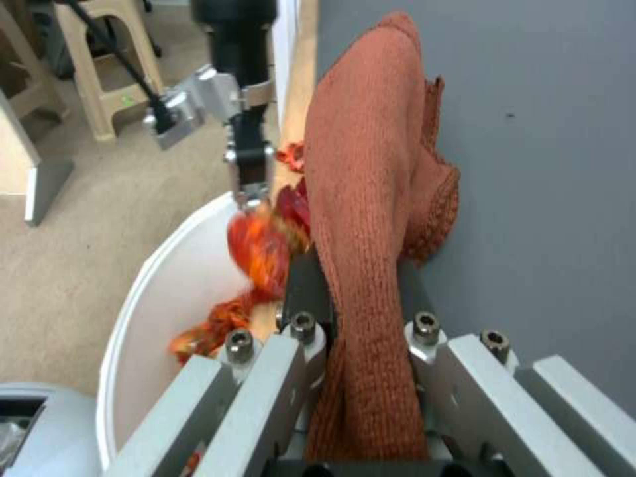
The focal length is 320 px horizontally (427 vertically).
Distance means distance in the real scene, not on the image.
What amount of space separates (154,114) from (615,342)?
31.2cm

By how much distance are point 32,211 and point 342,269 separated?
4.929ft

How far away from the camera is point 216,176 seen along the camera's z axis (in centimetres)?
137.1

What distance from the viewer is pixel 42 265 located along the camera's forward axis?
107.1 cm

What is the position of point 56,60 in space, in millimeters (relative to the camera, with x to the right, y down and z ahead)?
(-1493, -753, 1789)

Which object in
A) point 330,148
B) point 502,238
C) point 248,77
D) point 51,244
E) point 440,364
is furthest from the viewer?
point 51,244

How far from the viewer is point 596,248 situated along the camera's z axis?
0.189 m

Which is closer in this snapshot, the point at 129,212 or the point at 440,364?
the point at 440,364

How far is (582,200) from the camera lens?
21.1 centimetres

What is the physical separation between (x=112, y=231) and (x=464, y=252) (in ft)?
4.240

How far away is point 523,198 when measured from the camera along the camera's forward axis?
0.213m

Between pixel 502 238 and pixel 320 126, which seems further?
pixel 502 238

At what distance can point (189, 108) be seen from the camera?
0.262 m

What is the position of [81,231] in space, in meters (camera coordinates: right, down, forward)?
(-0.873, -0.019, 1.157)

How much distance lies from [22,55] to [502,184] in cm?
200.3

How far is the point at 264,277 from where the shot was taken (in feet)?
0.925

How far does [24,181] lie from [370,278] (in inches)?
63.59

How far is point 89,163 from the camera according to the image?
1.372 meters

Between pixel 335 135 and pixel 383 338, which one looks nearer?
pixel 383 338

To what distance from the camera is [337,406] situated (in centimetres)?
9.0

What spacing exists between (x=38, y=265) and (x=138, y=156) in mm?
504

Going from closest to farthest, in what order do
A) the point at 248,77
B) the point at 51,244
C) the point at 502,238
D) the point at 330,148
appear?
1. the point at 330,148
2. the point at 502,238
3. the point at 248,77
4. the point at 51,244

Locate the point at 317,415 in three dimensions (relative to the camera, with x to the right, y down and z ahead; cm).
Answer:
(-0.1, 3.7, 8.9)
